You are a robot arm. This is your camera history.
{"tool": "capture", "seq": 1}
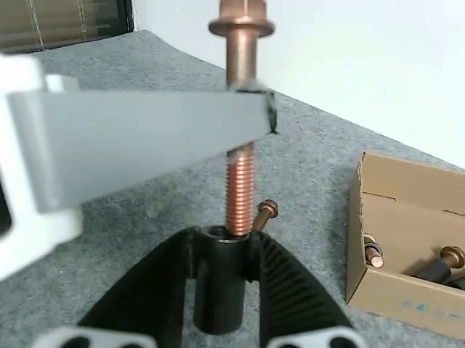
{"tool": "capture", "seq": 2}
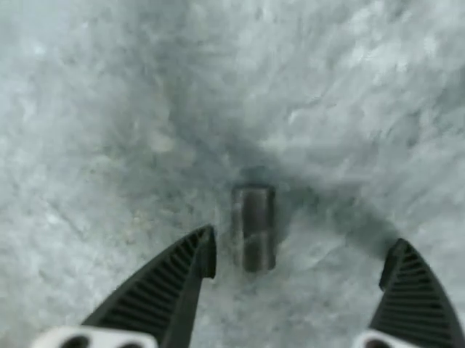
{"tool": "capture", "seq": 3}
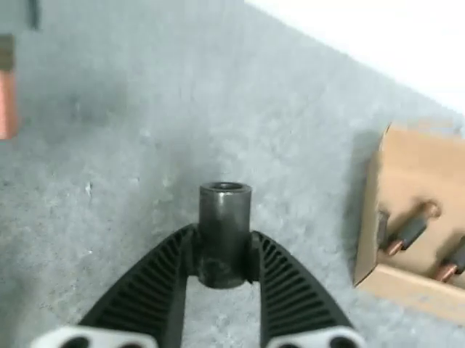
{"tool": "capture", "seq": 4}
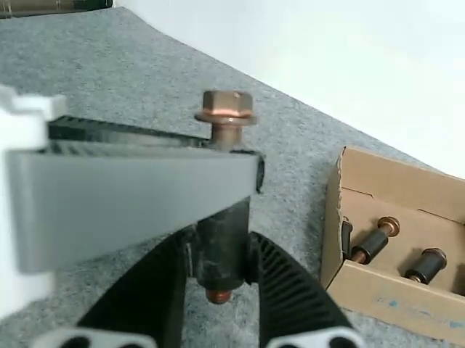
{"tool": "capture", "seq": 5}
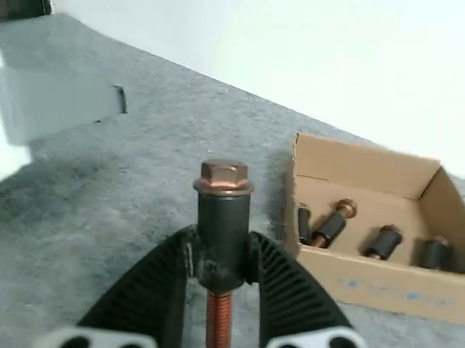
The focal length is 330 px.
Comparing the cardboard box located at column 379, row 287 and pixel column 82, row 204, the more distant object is pixel column 82, row 204.
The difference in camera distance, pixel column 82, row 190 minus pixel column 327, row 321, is 21.2 centimeters.
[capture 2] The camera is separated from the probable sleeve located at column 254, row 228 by 13.1 centimeters.
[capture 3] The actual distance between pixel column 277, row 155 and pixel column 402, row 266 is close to 15.7 centimeters.
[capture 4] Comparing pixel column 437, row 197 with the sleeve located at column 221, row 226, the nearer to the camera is the sleeve located at column 221, row 226.
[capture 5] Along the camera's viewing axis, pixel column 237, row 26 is 47.2 centimeters out.
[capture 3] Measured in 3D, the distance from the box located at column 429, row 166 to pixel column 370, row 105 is 10.5 centimeters.
